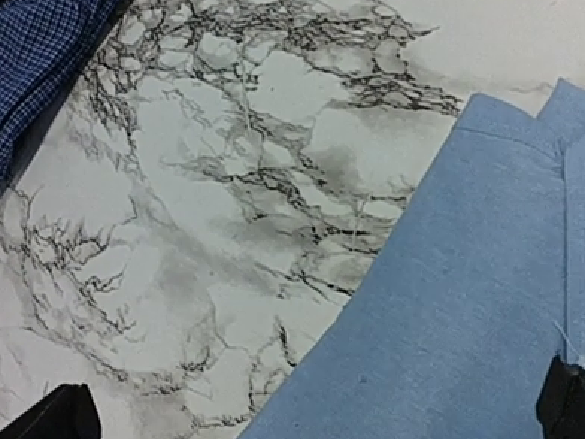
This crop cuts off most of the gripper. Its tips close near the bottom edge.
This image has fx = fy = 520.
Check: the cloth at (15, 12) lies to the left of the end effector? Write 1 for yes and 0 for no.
1
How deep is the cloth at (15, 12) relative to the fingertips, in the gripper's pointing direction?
31.0 centimetres
